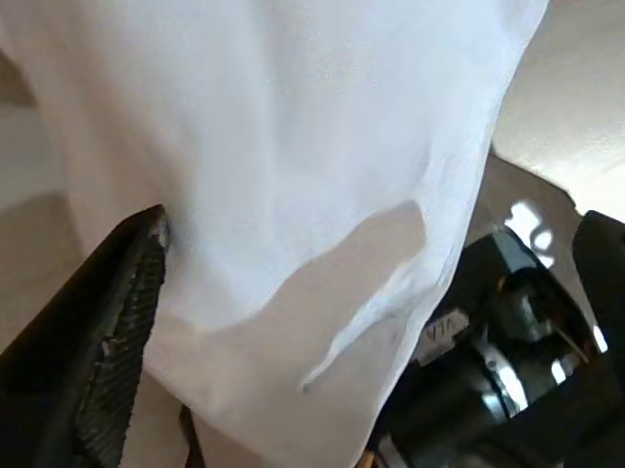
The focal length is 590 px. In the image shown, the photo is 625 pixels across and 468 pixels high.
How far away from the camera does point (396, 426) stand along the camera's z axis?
1.996 ft

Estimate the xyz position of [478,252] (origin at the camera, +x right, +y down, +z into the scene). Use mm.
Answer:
(167, 20, 589)

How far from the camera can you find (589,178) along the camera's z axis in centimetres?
87.0

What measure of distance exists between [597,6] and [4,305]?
0.909 meters

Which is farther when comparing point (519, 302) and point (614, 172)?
point (614, 172)

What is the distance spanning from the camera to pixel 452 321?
1.884 feet

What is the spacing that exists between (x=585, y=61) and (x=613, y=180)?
0.601ft

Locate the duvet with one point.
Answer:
(284,146)

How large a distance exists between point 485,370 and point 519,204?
0.181 metres

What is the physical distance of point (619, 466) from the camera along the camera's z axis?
248 mm

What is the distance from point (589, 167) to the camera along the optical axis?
0.870 meters

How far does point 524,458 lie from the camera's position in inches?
12.19

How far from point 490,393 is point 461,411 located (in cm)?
3.8

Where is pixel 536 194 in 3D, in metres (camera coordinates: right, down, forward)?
(0.232, -0.041, 0.606)

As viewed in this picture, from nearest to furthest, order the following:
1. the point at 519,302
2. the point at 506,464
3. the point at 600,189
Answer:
the point at 506,464 < the point at 519,302 < the point at 600,189

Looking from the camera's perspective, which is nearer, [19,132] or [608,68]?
[19,132]

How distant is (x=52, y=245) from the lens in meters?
0.682

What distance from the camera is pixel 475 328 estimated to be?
2.069 ft
